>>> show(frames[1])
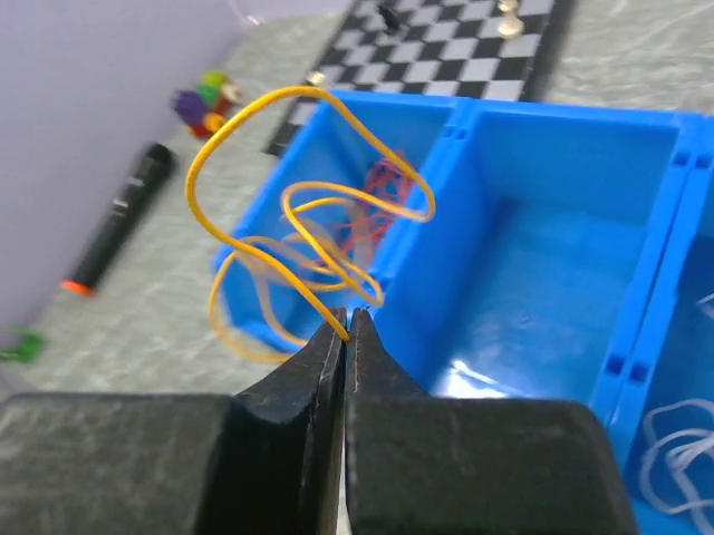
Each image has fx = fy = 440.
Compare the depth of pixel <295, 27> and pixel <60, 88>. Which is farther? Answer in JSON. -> {"estimate": "pixel <295, 27>"}
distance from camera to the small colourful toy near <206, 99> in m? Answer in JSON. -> {"estimate_m": 0.65}
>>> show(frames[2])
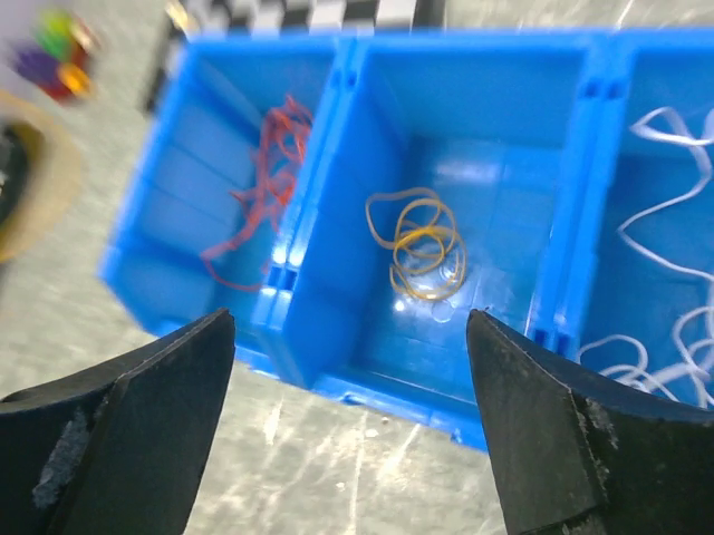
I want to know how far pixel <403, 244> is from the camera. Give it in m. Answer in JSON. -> {"estimate_m": 0.36}
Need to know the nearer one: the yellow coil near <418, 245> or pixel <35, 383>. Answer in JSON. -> {"estimate": "yellow coil near <418, 245>"}
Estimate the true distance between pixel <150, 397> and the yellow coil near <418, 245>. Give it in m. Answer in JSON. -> {"estimate_m": 0.28}
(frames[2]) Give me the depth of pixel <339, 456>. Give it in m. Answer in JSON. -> {"estimate_m": 0.34}
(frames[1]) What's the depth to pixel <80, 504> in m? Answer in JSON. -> {"estimate_m": 0.03}
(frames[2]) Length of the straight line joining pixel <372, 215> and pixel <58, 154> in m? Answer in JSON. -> {"estimate_m": 0.46}
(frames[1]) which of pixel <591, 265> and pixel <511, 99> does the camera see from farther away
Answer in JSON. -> {"estimate": "pixel <511, 99>"}
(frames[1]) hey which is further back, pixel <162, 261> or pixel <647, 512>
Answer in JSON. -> {"estimate": "pixel <162, 261>"}
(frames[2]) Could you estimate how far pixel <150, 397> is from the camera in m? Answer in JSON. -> {"estimate_m": 0.09}
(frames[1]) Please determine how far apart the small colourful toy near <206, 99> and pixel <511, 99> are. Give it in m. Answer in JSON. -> {"estimate_m": 0.44}
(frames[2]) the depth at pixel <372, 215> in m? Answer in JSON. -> {"estimate_m": 0.34}
